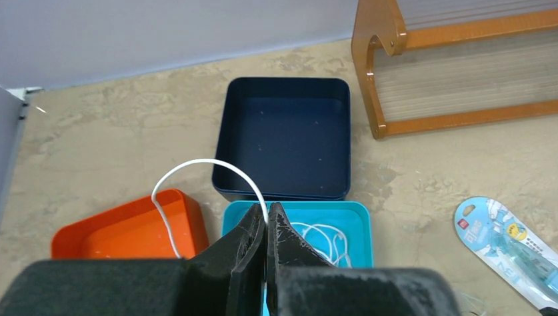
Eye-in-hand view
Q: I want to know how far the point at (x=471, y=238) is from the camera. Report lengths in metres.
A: Depth: 0.372 m.
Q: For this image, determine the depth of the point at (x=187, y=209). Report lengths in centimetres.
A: Estimated at 37.3 cm.
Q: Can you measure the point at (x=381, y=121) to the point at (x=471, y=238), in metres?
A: 0.196 m
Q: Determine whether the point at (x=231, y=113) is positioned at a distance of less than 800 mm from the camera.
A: Yes.
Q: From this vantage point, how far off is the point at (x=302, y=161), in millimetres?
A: The point at (x=302, y=161) sits about 439 mm away.
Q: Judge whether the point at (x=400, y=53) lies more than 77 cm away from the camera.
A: No.
